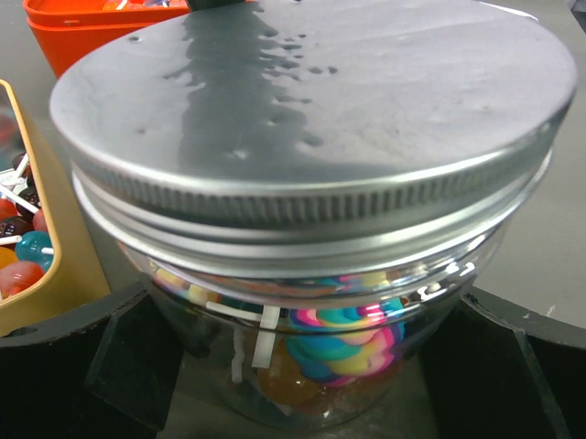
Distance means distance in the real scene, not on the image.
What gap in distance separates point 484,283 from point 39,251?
0.184 meters

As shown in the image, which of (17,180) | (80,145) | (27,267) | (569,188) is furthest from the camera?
(569,188)

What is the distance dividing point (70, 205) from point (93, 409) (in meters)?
0.101

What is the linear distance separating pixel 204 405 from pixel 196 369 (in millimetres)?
13

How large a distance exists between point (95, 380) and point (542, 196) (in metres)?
0.215

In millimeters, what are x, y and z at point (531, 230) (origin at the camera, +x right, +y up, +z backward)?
(115, -5, -175)

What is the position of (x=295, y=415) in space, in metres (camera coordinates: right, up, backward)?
(-0.001, -0.055, -0.100)

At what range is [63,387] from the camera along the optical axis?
0.067 meters

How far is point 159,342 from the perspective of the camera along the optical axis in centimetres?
11.0

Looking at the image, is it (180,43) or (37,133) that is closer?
(180,43)

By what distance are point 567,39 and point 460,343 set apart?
1.169 feet

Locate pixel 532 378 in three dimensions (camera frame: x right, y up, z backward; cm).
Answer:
(4.4, -3.0, -6.6)

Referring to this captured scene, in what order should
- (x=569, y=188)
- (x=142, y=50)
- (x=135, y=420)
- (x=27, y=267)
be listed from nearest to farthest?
(x=142, y=50) → (x=135, y=420) → (x=27, y=267) → (x=569, y=188)

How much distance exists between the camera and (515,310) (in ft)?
0.288

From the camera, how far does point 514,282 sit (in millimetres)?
156

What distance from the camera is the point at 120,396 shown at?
87 mm

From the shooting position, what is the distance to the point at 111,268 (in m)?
0.155

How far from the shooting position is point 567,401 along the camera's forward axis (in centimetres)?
5.9

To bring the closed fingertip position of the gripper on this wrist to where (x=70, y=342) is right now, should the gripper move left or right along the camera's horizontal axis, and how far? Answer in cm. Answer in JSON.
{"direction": "left", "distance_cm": 4.5}

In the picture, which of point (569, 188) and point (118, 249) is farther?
point (569, 188)

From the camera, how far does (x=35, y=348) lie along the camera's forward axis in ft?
0.197

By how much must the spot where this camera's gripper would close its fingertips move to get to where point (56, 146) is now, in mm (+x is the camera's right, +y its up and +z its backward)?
(-142, 62, -58)

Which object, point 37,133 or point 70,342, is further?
point 37,133

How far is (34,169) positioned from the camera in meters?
0.116

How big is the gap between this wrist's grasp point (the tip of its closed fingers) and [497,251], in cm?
9.3

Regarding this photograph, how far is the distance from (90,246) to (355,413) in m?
0.125

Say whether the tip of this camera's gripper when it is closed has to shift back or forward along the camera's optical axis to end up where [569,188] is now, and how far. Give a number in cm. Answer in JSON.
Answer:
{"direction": "forward", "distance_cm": 4.6}
